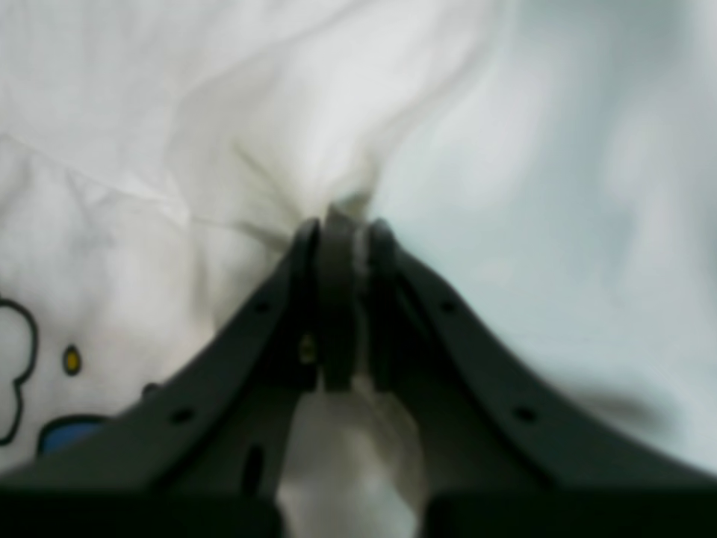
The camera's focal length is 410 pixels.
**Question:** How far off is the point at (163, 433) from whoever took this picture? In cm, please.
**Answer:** 6 centimeters

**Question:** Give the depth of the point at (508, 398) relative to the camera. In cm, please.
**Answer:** 6 centimeters

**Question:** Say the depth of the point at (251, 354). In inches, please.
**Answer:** 3 inches

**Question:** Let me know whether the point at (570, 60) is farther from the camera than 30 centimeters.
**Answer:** no

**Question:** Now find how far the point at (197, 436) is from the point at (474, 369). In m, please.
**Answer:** 0.04 meters

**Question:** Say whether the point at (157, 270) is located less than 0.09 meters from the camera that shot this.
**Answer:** no

